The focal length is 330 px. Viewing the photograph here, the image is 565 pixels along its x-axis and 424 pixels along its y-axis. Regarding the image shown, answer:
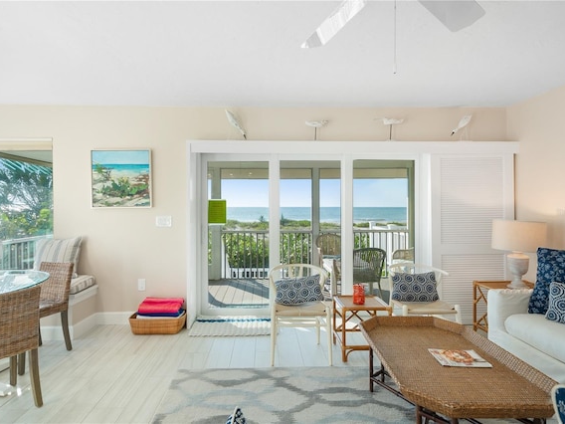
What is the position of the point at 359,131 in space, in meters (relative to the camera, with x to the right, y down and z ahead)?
(0.89, -0.93, 3.83)

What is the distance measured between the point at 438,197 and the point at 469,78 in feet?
4.28

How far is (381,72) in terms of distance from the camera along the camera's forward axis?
2844 millimetres

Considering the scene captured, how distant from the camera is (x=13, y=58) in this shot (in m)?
2.49

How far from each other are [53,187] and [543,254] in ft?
16.0

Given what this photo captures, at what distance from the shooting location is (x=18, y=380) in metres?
2.48

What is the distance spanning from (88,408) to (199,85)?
2745 mm

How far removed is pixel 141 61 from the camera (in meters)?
2.58

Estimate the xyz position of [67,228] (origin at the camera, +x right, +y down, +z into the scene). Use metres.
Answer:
(-2.45, 0.19, 3.63)

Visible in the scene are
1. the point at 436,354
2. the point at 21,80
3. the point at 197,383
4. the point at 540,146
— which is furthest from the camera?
the point at 540,146

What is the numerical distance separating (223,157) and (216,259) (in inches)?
49.0

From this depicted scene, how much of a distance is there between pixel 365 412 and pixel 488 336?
1436mm

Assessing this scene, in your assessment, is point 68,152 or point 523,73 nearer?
point 523,73

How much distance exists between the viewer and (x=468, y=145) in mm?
3748

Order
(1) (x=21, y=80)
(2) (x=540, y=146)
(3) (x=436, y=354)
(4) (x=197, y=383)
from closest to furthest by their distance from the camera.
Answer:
1. (3) (x=436, y=354)
2. (4) (x=197, y=383)
3. (1) (x=21, y=80)
4. (2) (x=540, y=146)

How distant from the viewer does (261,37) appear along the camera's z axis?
2246 mm

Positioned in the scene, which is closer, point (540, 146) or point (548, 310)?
point (548, 310)

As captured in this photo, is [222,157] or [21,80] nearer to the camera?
[21,80]

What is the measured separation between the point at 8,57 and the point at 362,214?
363 centimetres

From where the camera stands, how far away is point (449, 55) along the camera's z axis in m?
2.55

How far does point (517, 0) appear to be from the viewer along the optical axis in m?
1.90

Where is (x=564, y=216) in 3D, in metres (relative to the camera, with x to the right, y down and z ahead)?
(2.68, 0.04, 3.18)

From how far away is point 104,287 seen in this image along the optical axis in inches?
145
